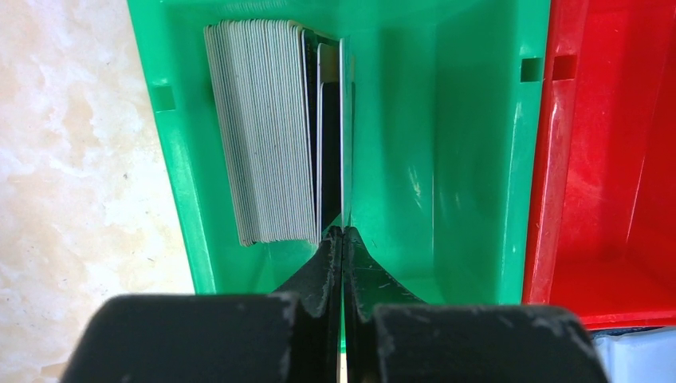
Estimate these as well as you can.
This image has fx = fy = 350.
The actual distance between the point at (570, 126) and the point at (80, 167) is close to 23 centimeters.
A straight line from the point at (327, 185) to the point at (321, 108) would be 3 centimeters long.
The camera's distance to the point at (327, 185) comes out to 14 centimeters.
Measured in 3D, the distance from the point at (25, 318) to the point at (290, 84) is 23 centimeters.
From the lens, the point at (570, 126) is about 11 centimeters away.
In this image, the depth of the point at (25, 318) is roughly 21 centimeters.
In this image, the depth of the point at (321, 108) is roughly 13 centimeters.
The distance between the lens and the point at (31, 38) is 17 centimeters.
